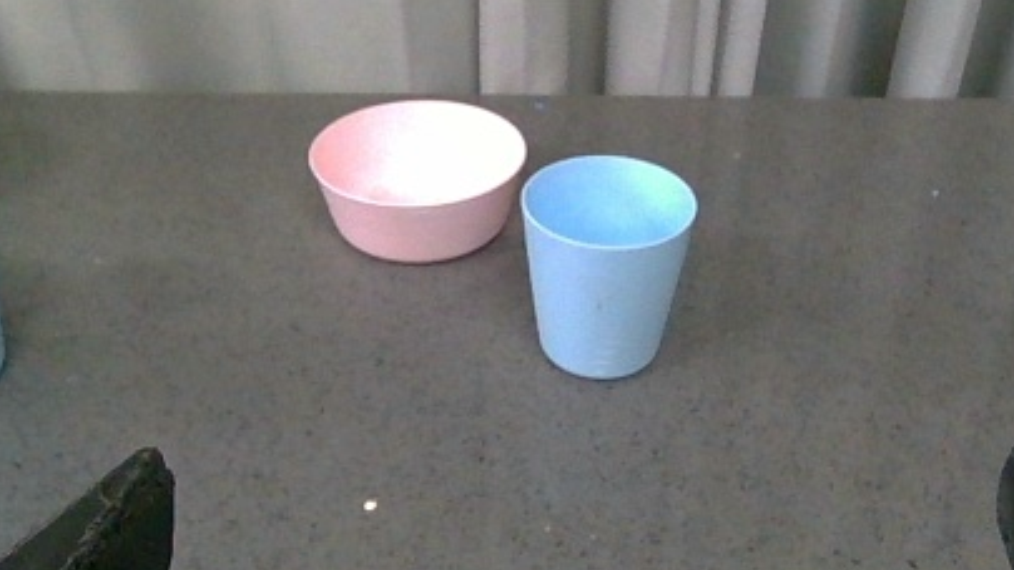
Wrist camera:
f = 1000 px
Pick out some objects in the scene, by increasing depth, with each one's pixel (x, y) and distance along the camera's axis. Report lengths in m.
- light blue cup: [606, 237]; 0.490 m
- pink bowl: [412, 182]; 0.619 m

